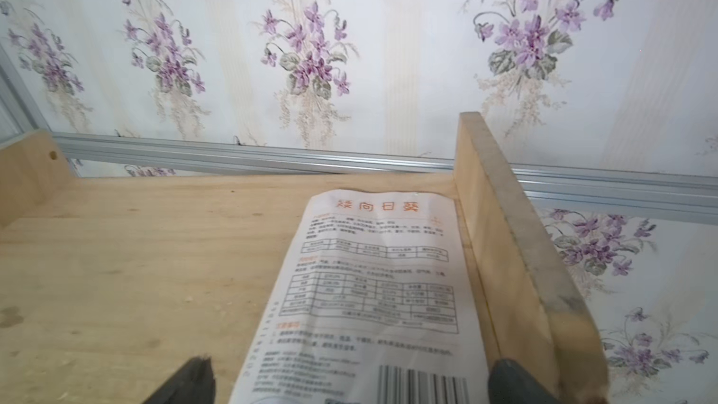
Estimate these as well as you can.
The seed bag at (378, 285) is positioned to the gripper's right.
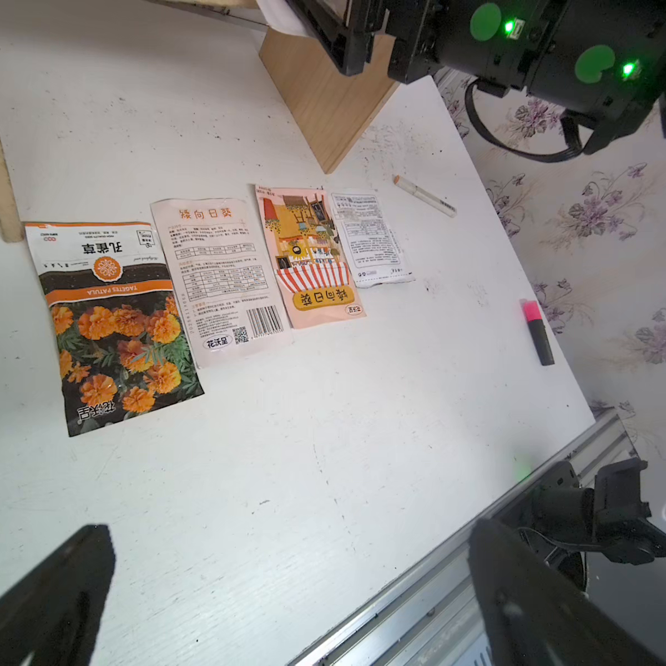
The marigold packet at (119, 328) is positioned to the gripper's left.
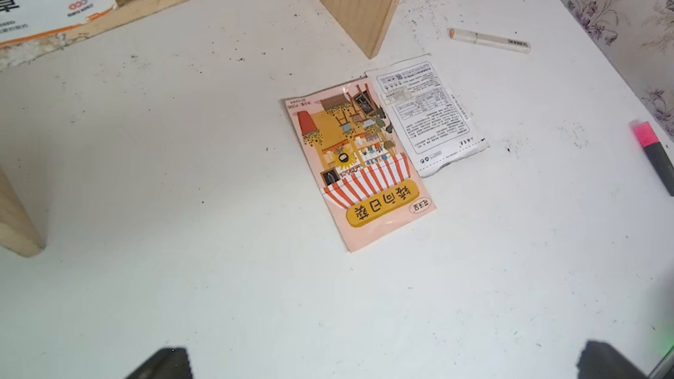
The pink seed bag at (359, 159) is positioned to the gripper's left.
